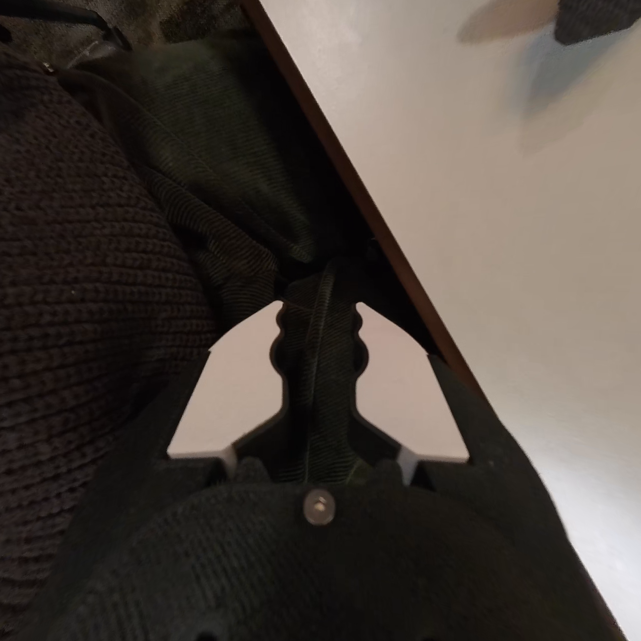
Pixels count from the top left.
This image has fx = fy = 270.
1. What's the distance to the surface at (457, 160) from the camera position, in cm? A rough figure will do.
approx. 9 cm
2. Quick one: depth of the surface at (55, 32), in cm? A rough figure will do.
approx. 85 cm
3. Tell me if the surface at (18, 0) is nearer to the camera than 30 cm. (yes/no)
no
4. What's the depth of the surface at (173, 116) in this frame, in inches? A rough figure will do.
approx. 6 in
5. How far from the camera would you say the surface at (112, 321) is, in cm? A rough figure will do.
approx. 9 cm
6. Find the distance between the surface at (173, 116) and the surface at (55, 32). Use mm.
approx. 1286 mm
